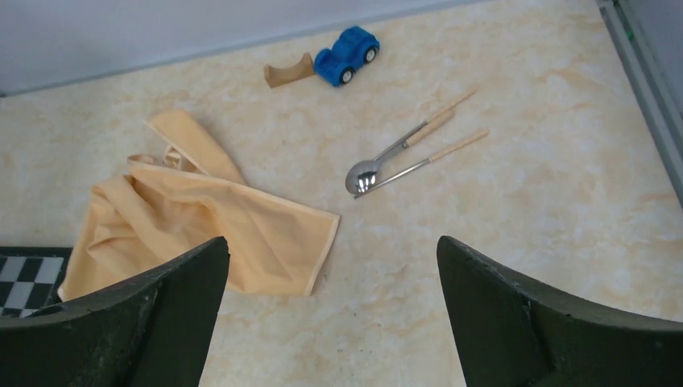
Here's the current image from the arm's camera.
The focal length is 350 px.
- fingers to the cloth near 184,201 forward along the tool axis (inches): 8.4
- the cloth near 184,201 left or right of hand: left
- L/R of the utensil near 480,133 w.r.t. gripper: right
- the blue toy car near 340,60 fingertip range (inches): 16.4
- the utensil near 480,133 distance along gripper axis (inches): 10.2
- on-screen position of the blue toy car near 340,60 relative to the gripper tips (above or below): above
